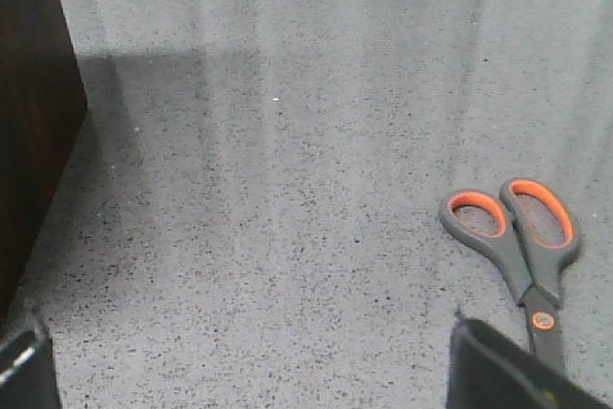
does the gripper need to shift right to line up with the scissors Yes
Estimate the camera's range to the scissors. Answer in inches. 14.3
